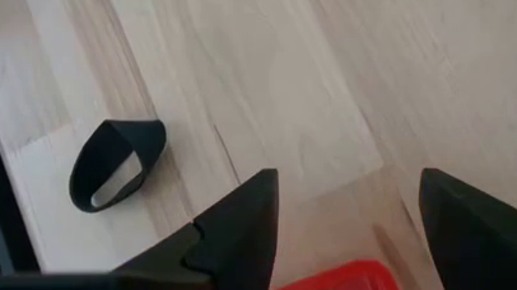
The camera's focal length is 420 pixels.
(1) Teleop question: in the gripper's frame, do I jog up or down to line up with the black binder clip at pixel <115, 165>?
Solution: Down.
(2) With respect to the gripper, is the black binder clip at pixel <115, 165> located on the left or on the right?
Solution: Left.
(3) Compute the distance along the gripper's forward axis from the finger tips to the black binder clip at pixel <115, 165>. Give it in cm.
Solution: 9.2 centimeters.
